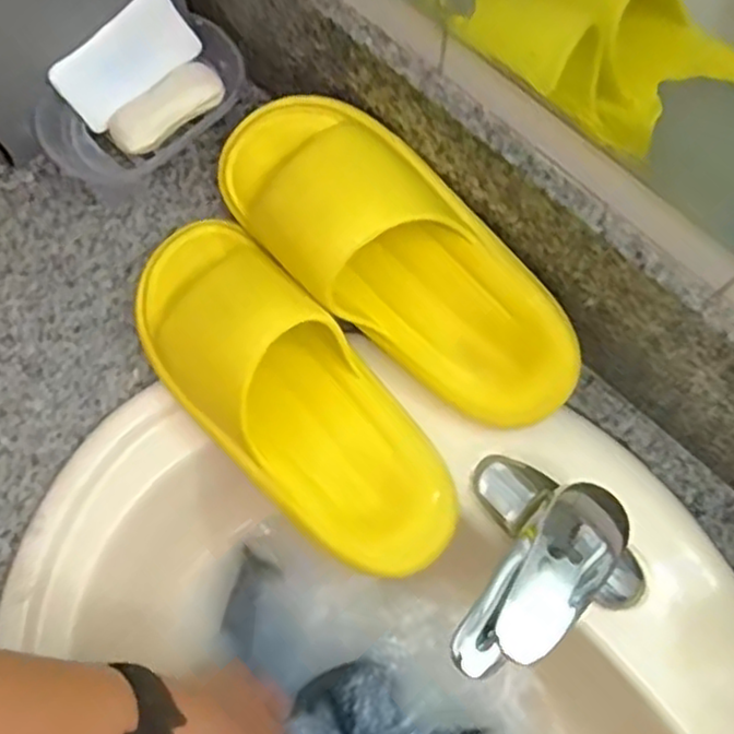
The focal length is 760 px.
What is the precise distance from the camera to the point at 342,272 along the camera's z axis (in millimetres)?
448

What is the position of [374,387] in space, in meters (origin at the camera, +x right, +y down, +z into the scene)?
(0.005, 0.013, 0.488)

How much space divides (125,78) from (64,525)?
1.090ft

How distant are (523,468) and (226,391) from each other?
0.702ft

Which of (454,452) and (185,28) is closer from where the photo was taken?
(454,452)

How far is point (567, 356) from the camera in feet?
1.595

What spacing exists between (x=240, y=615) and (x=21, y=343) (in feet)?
0.845

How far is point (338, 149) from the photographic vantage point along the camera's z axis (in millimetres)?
466

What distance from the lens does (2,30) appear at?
718 millimetres

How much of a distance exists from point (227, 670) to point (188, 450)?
0.171m

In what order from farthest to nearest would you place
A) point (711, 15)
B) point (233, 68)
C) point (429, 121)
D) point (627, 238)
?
point (711, 15) → point (233, 68) → point (429, 121) → point (627, 238)

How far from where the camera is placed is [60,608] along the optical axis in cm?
49.2

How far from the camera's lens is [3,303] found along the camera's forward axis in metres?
0.558

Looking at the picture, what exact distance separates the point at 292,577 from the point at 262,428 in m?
0.169

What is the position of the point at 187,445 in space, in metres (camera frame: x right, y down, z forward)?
(-0.124, 0.054, 0.523)

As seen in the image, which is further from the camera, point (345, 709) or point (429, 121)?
point (345, 709)

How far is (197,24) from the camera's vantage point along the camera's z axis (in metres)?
0.580

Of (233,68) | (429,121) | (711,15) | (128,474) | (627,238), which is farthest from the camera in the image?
(711,15)

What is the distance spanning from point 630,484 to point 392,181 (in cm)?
26.4

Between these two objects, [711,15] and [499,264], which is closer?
[499,264]

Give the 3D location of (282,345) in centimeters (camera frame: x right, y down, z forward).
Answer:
(-5.2, -1.3, 46.7)

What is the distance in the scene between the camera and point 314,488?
18.67 inches

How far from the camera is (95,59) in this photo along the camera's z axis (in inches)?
21.82
